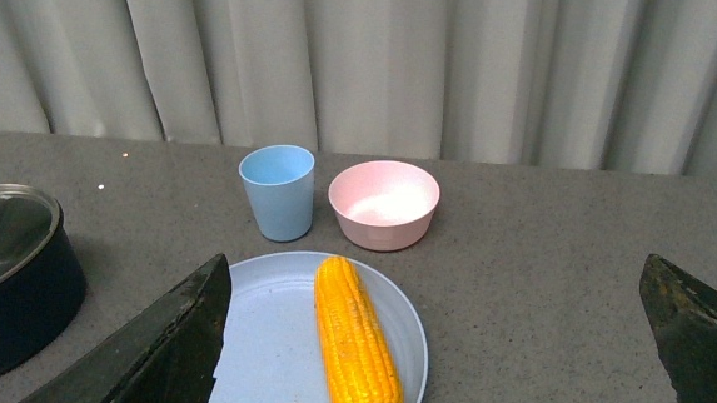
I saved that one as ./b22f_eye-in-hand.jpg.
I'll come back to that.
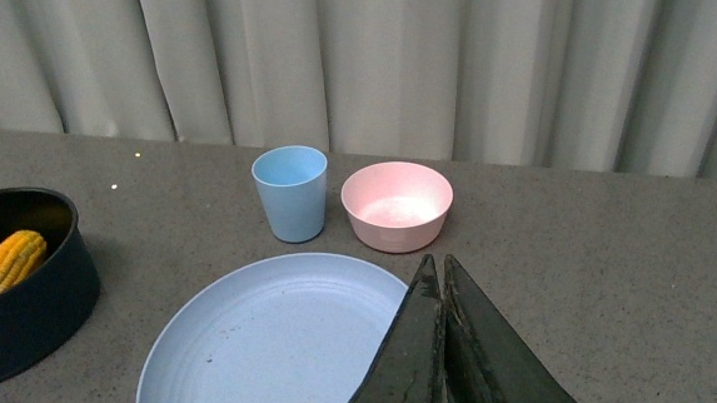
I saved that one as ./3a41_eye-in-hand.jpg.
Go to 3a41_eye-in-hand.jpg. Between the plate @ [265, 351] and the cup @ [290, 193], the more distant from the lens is the cup.
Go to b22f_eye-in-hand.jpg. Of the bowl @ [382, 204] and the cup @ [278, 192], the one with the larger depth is the bowl.
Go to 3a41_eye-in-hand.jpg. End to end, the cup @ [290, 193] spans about 4.1 inches.
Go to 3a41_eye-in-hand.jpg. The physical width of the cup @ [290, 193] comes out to 2.7 inches.
